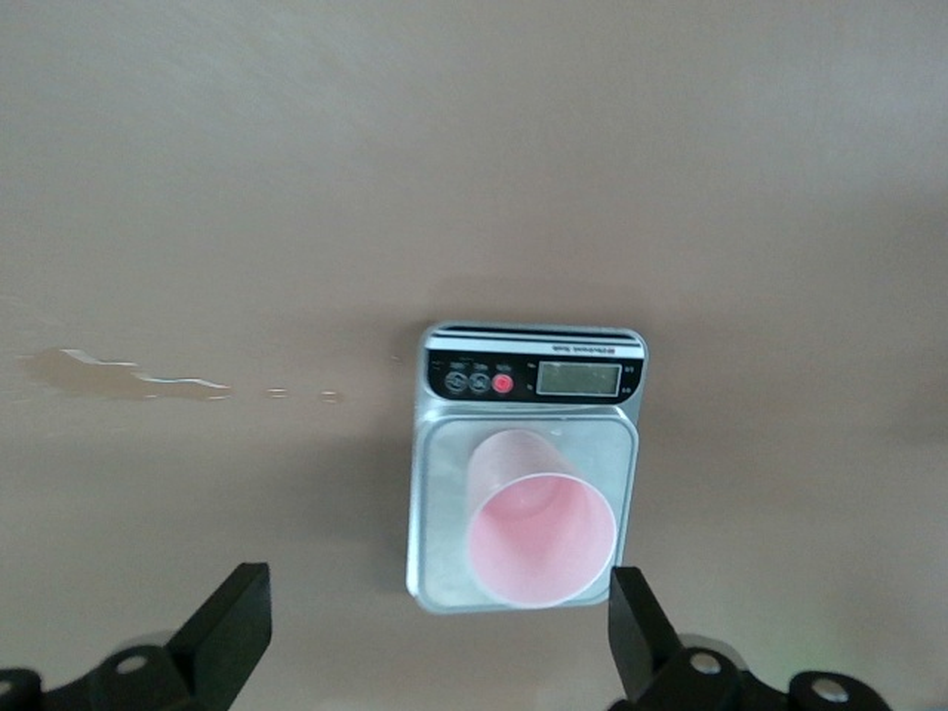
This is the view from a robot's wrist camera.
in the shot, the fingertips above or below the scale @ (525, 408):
Below.
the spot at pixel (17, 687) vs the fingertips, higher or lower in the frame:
Lower.
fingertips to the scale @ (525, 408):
38 millimeters right, 18 millimeters up, 188 millimeters forward.
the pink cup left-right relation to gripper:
Right.
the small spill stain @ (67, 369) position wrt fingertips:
232 millimeters left, 43 millimeters up, 174 millimeters forward.
